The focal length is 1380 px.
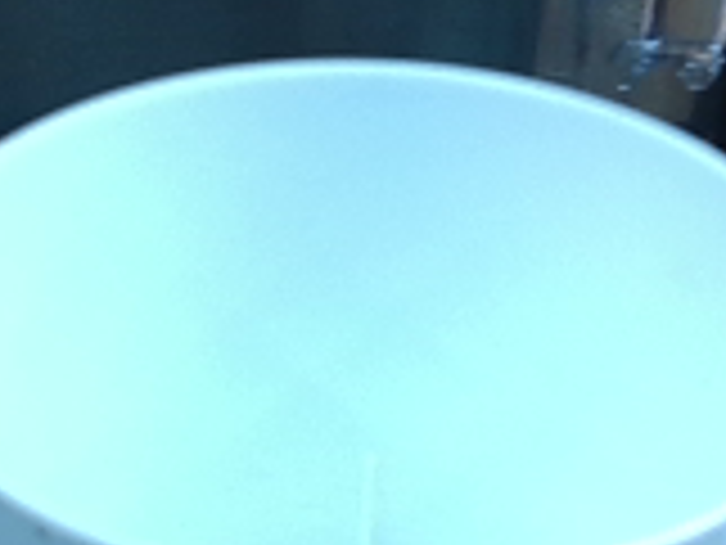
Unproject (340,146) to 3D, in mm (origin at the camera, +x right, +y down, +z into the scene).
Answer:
(-2, -13, 141)

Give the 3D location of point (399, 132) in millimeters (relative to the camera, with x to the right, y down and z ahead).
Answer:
(4, -14, 140)

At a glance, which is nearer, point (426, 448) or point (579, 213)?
point (579, 213)

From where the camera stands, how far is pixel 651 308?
133 mm

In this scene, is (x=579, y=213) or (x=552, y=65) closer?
(x=579, y=213)

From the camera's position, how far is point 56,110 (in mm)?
736

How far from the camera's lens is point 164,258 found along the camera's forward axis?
14.0 cm

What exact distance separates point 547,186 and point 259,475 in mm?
48

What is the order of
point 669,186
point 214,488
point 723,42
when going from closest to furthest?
point 669,186 → point 214,488 → point 723,42

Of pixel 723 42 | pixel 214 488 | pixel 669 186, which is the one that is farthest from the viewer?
pixel 723 42

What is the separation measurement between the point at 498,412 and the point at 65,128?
0.057m

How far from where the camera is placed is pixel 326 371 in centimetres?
15.4

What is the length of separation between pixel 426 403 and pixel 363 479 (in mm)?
13

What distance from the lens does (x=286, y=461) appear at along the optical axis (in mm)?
158

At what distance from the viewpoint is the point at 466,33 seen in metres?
0.739

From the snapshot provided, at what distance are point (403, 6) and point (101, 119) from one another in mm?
615

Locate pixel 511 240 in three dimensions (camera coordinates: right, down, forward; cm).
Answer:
(1.5, -0.3, 14.2)

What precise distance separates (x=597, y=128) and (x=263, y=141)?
33 millimetres

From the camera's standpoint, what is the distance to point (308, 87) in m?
0.137

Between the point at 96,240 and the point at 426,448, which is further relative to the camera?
the point at 426,448

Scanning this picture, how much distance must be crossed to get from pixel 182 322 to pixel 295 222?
16 millimetres

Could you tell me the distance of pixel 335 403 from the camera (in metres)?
0.156

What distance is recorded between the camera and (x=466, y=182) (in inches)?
5.57
